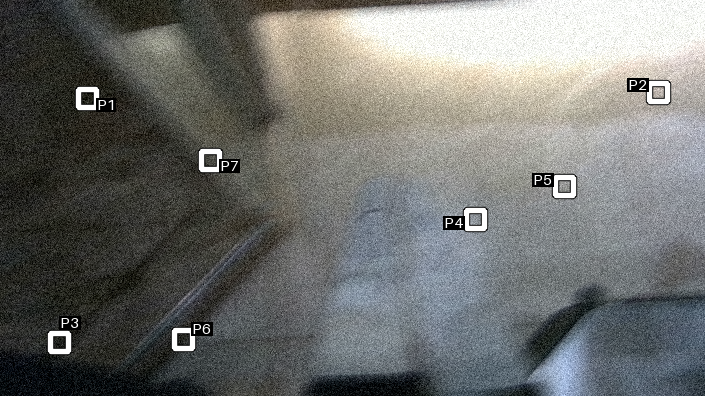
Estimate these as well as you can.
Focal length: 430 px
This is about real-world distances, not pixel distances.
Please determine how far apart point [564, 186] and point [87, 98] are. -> 0.720 metres
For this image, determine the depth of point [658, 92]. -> 0.670 metres
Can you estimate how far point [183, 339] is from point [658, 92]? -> 0.788 metres
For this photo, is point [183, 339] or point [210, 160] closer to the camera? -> point [210, 160]
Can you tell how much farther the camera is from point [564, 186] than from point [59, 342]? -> 0.103 metres
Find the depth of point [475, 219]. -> 0.619 metres
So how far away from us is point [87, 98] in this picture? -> 0.639 metres
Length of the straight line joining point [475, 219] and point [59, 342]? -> 0.573 metres
